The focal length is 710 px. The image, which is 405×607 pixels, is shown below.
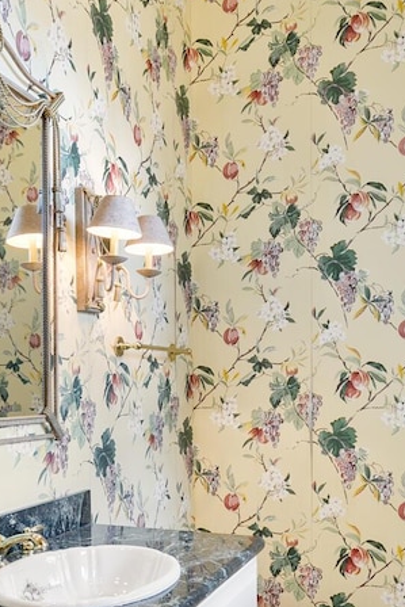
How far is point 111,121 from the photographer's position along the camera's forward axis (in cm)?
225

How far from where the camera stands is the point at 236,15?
2918 mm

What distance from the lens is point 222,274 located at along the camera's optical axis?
2.81 m

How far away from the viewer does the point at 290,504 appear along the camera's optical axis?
2634 millimetres

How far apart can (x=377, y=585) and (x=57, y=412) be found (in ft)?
4.69

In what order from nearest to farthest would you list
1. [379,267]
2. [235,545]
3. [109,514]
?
[235,545], [109,514], [379,267]

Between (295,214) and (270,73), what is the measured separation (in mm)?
562

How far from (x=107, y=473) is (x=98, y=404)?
0.22 meters

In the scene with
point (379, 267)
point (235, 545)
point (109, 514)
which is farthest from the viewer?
point (379, 267)

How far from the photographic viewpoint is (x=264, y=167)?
280 cm

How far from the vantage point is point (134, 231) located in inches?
76.4

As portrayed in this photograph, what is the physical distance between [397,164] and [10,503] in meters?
1.80

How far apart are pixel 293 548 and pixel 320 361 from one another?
0.72m

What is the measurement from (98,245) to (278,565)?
1.43 meters

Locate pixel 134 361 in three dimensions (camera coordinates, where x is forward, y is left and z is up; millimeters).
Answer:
(2320, 225, -195)

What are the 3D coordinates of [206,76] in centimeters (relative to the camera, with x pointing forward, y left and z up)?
(293, -1, 90)

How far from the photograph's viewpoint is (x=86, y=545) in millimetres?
1629

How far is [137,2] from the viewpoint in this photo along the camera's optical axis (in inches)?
97.6

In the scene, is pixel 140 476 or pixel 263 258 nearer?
pixel 140 476

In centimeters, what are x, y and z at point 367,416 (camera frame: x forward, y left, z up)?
(256, -60, -42)

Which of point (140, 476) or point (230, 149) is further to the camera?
point (230, 149)

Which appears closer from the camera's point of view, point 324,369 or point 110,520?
point 110,520

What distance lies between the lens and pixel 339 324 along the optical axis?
2626 mm
